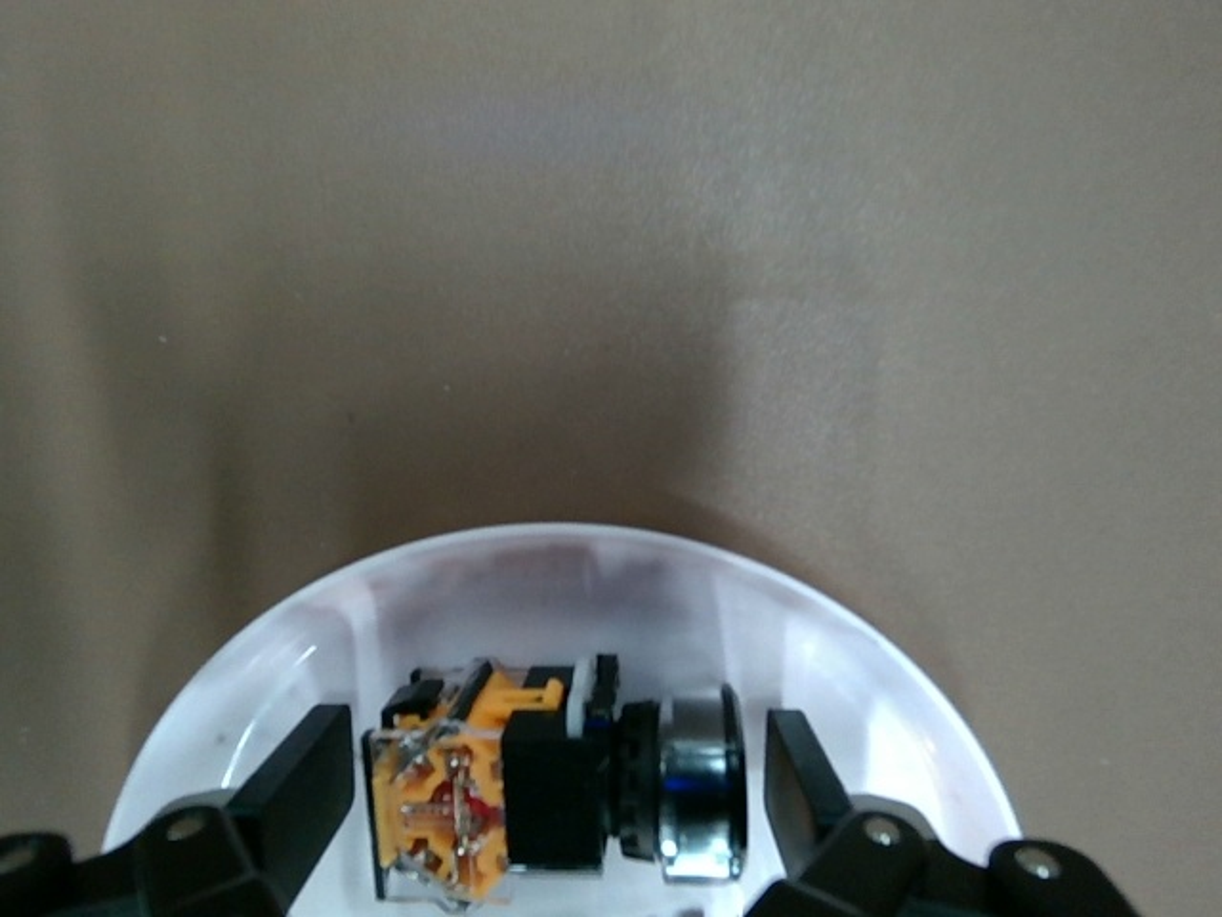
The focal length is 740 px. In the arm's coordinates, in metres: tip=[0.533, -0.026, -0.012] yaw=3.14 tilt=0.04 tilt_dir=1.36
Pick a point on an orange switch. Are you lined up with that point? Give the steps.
Orange switch: pixel (545, 780)
Where the gripper would land: (567, 730)
Gap right in the image ≈ -0.001 m
Gap up in the image ≈ 0.012 m (measured in the arm's xy plane; from this camera angle, the point appears below the landing spot)
Image right, in the arm's axes = (cos(yaw), sin(yaw)) = (cos(3.14), sin(3.14)) = (-1.000, 0.002)
Image up, in the arm's axes = (-sin(yaw), cos(yaw)) = (-0.002, -1.000)
Move = gap right × image right + gap up × image up = -0.001 × (-1.000, 0.002) + 0.012 × (-0.002, -1.000) = (0.001, -0.012) m
Target = tip + move = (0.533, -0.026) + (0.001, -0.012) = (0.534, -0.038) m
Distance to move = √(0.001² + (-0.012)²) = 0.012 m
Lined up (within 0.02 m)? 0.012 < 0.02, so yes
